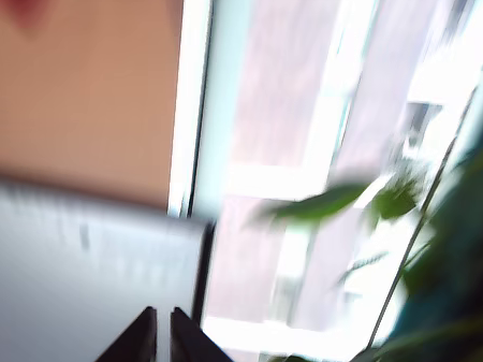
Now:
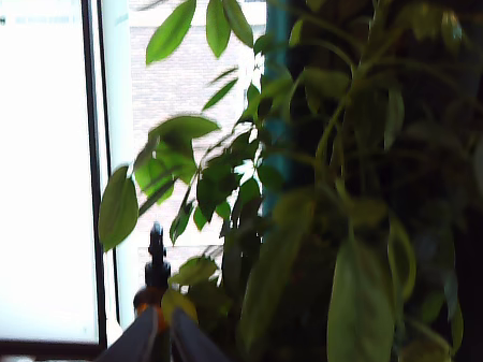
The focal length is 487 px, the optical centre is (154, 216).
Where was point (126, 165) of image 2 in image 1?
out of view
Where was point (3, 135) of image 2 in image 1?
[72, 361]
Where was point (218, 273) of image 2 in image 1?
out of view
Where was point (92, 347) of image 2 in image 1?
out of view
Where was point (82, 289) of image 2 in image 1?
out of view
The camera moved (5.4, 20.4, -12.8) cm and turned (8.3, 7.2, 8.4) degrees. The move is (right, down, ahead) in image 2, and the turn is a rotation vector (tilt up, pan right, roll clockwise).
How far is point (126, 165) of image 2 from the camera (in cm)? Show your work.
Match in image 1: out of view, so can't triangulate
Depth by eye ≈ 44.9 cm
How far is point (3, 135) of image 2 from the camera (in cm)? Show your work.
Match in image 1: (72, 361)
Lens distortion: small
Corrected for the turn = (72, 361) rotated by (-8.3, -7.2, -8.4) degrees = (30, 463)
Shift in y = 463 − 135 = 328 px
Pixels from centre = 463 − 216 = 247 px
Depth = (focal length × move down − pixels from centre × move ahead) ÷ shift = (487 × 20.4 − 247 × (-12.8)) ÷ 328 = (9934.8 − (-3161.6)) ÷ 328 = 13096.4 ÷ 328 = 39.9 cm
